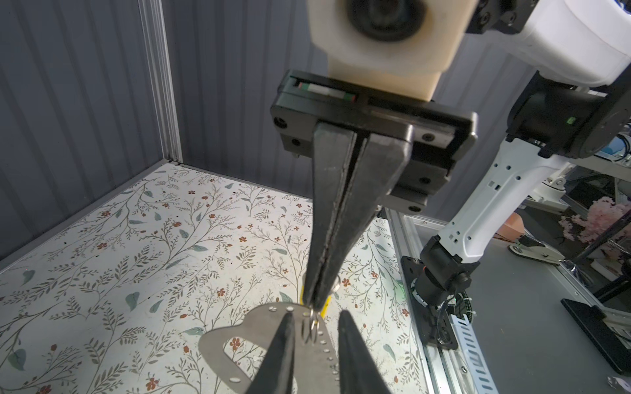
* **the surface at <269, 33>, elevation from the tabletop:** 37.1 cm.
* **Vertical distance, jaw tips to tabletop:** 29.9 cm.
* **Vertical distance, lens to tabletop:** 39.2 cm.
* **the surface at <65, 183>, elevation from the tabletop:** 5.2 cm.
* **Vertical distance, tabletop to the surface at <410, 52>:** 39.4 cm.
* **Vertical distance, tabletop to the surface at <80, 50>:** 27.4 cm.
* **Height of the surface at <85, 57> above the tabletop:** 26.2 cm.
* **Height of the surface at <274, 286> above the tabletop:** 0.0 cm.
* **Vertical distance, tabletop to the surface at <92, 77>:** 22.8 cm.
